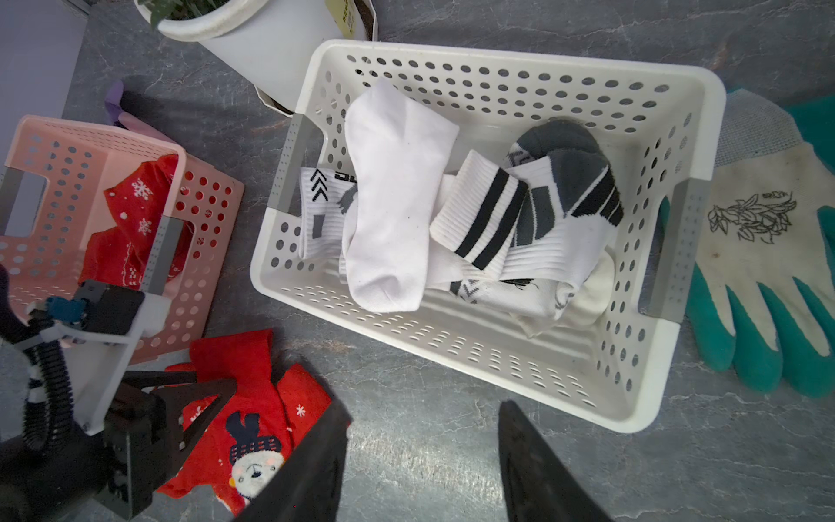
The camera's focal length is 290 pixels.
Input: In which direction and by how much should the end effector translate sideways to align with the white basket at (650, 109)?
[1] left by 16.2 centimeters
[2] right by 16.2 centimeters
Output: 2
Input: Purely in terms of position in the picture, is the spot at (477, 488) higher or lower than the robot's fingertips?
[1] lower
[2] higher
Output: 1
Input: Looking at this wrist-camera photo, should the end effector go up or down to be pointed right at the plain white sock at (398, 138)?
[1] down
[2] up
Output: 2
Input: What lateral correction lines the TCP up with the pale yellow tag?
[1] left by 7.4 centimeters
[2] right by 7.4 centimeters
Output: 1
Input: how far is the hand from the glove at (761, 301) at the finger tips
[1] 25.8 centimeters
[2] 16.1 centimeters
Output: 1
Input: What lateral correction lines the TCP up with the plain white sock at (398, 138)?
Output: left by 1.9 centimeters
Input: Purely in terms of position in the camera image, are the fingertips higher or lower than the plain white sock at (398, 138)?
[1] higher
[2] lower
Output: 2
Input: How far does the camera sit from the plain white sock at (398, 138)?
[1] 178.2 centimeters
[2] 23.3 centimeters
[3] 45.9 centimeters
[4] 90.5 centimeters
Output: 2
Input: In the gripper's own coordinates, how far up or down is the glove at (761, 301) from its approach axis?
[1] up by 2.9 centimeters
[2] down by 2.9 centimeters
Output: 2
